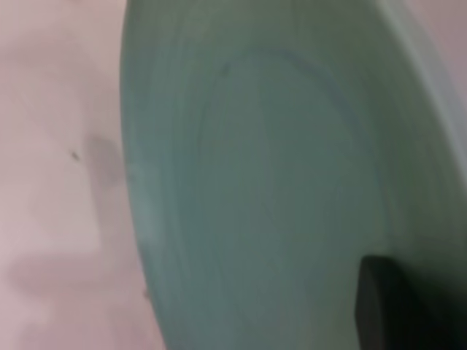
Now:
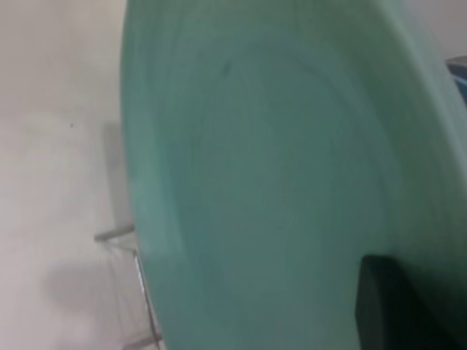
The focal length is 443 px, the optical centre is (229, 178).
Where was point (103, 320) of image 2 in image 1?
out of view
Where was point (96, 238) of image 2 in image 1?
[144, 293]
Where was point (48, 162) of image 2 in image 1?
[114, 225]
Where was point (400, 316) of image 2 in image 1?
on the gripper
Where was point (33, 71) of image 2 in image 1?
[112, 146]
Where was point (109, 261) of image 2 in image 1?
[152, 315]
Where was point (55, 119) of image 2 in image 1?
[124, 189]
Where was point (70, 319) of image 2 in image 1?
out of view
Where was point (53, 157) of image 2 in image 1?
[118, 220]
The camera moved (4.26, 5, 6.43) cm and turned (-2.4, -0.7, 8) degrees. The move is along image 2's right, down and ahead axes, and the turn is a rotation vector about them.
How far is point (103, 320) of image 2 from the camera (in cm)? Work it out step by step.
In image 1: out of view, so can't triangulate
Depth by eye ≈ 32.8 cm
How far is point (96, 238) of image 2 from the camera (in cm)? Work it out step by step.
In image 1: (144, 293)
Lens distortion: small
With the camera's turn undone = (144, 293) rotated by (2.4, 0.7, -8) degrees = (166, 283)
Disparity in x = 166 − 96 = 70 px
Pixels from centre = 166 − 229 = -63 px
Depth = (focal length × move right − pixels from centre × move ahead) ÷ disparity = (443 × 4.26 − (-63) × 6.43) ÷ 70 = (1887.18 − (-405.09)) ÷ 70 = 2292.27 ÷ 70 = 32.7 cm
